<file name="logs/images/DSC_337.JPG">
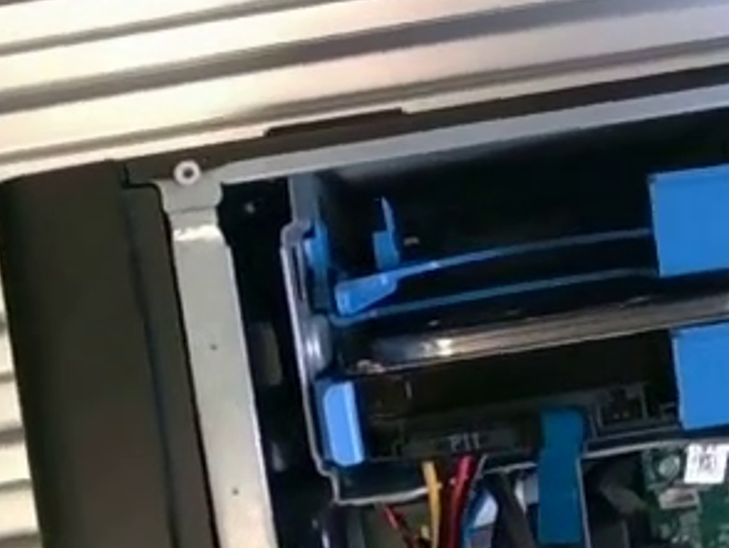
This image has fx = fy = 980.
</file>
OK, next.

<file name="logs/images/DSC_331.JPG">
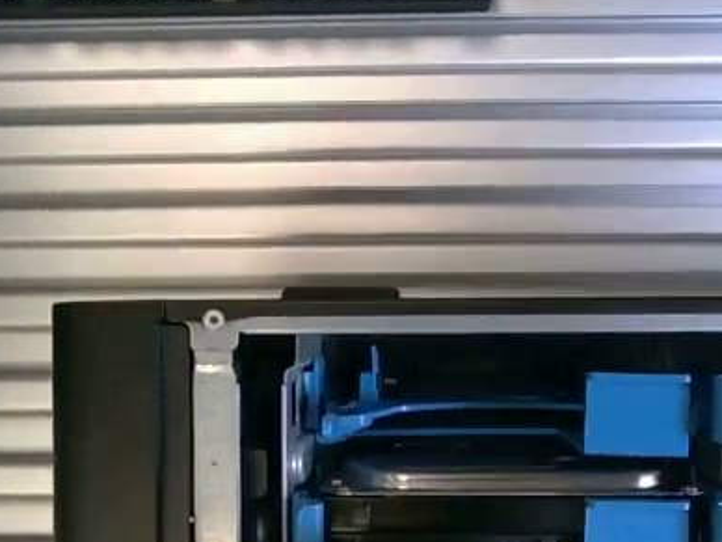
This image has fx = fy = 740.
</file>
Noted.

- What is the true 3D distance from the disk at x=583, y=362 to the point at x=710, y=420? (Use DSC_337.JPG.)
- 0.028 m.
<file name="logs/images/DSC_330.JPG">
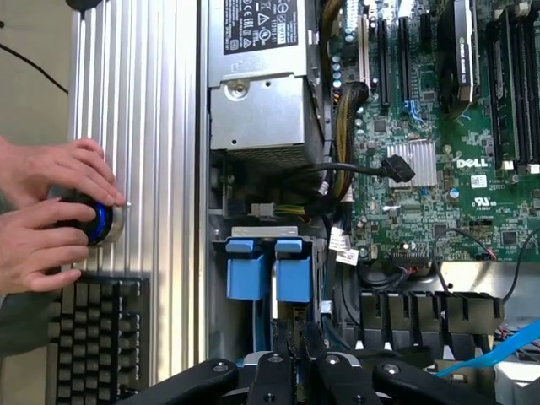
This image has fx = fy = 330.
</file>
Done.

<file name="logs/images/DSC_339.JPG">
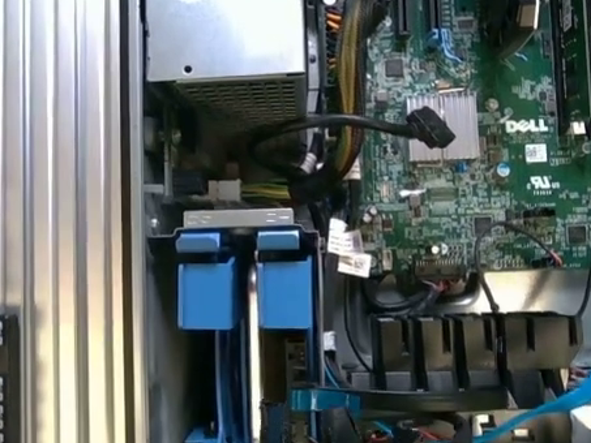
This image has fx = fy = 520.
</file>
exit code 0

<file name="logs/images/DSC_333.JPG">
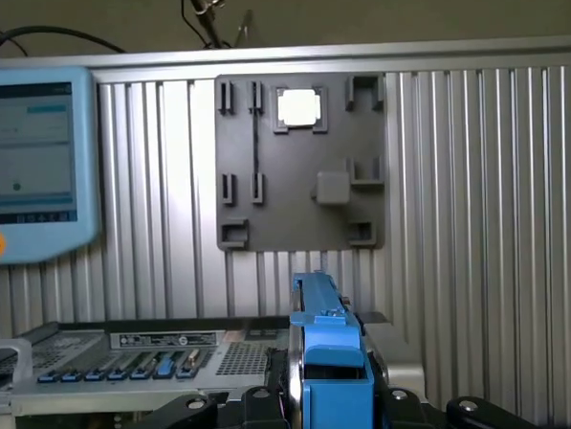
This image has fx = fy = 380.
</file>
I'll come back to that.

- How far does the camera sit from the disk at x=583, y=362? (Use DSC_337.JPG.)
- 0.205 m.
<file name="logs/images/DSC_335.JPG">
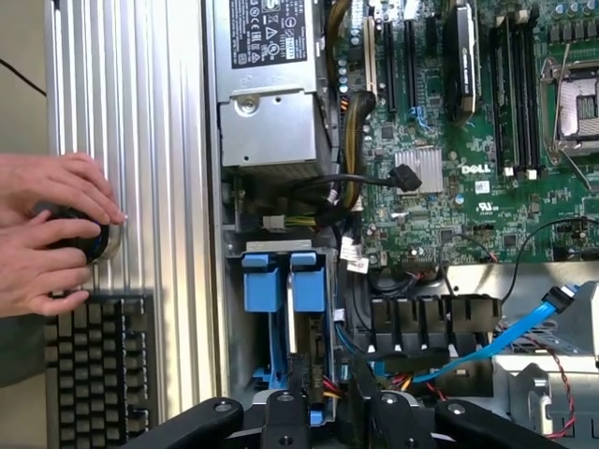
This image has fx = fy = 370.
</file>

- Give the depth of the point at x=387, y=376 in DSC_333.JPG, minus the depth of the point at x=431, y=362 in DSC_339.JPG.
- 0.044 m.
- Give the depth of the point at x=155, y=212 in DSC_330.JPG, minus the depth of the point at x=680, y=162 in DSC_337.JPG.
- 0.203 m.
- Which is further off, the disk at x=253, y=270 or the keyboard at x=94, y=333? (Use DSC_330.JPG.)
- The keyboard.
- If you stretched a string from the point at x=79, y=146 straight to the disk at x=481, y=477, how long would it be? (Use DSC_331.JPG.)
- 0.269 m.
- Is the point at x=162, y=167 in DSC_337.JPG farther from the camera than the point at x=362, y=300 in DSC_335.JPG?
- No.
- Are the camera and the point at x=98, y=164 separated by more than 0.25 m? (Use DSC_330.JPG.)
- Yes.
